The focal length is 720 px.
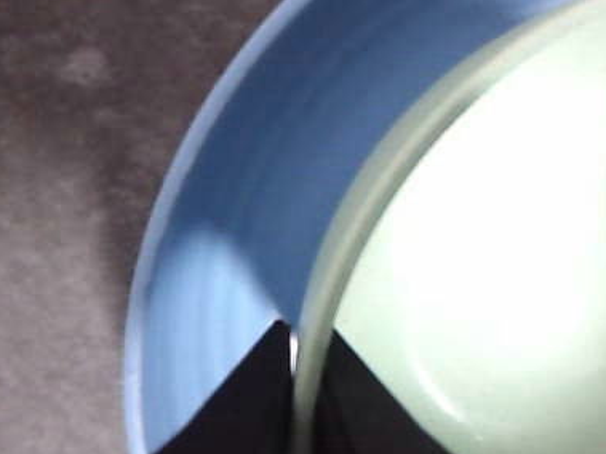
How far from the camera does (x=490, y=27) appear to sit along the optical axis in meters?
0.15

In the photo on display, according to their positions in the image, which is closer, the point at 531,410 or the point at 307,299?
the point at 307,299

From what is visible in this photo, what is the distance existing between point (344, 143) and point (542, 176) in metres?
0.04

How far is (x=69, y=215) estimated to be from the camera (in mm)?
149

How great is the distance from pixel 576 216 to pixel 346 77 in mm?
61

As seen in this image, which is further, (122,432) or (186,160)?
(122,432)

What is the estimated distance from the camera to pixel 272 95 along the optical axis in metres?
0.14

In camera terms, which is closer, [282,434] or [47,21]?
[282,434]

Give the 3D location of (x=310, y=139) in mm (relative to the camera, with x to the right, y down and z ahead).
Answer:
(2, -18, 145)

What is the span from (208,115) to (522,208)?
0.235 feet

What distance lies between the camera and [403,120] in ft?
0.36

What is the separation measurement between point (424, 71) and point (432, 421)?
7.5 cm

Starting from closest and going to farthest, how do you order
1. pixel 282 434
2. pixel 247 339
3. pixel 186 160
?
pixel 282 434
pixel 186 160
pixel 247 339

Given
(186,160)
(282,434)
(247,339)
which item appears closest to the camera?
(282,434)

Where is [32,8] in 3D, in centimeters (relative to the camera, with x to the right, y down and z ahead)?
(-5.1, -4.2, 13.6)

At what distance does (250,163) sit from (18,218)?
49mm

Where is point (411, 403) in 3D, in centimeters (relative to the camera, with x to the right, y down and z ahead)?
(2.3, 3.7, 15.7)

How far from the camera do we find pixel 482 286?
0.531ft

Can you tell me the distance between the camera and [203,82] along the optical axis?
0.14 m

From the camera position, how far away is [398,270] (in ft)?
0.50

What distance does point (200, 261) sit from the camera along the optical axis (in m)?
0.14

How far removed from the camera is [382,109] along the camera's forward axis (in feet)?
0.48

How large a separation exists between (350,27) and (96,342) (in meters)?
0.09
